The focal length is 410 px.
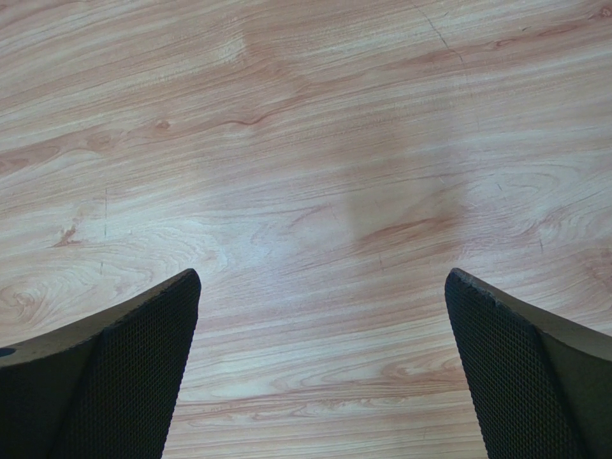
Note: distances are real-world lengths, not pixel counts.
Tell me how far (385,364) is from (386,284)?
53 mm

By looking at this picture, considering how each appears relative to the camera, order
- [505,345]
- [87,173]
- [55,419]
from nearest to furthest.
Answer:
1. [55,419]
2. [505,345]
3. [87,173]

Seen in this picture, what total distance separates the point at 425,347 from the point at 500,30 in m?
0.19

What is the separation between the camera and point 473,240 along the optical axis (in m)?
0.24

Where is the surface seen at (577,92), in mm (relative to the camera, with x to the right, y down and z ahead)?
(146, -74, 212)

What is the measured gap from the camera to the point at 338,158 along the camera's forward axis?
0.812ft

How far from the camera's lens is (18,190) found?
0.999ft

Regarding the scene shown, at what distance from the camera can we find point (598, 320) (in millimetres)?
226

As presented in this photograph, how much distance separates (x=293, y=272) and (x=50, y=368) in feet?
0.64

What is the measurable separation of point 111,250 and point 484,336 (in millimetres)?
260

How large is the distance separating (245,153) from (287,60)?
0.202 ft

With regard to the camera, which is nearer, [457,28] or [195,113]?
[457,28]

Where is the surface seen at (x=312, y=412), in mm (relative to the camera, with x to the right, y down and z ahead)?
(5, 123, 276)

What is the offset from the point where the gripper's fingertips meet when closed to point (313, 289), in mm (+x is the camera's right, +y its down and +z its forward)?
(-2, 22, 114)

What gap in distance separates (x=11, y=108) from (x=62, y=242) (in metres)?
0.10

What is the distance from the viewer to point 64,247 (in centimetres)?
30.3

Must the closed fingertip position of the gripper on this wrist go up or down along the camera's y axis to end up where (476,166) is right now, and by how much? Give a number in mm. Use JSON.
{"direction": "up", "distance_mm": 53}

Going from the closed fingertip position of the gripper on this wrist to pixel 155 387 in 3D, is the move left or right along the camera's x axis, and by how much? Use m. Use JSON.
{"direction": "left", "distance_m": 0.048}

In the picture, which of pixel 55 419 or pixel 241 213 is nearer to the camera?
pixel 55 419

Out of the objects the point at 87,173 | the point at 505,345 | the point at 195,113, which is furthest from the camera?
the point at 87,173

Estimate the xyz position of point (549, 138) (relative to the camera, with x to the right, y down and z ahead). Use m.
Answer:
(0.134, -0.051, 0.219)

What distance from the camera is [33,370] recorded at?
0.07m

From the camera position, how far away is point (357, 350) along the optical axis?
0.26 meters

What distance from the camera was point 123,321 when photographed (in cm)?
9.9

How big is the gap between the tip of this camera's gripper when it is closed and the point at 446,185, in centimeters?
12.2

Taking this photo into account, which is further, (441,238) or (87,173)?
(87,173)

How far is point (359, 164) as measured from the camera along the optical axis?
245 millimetres
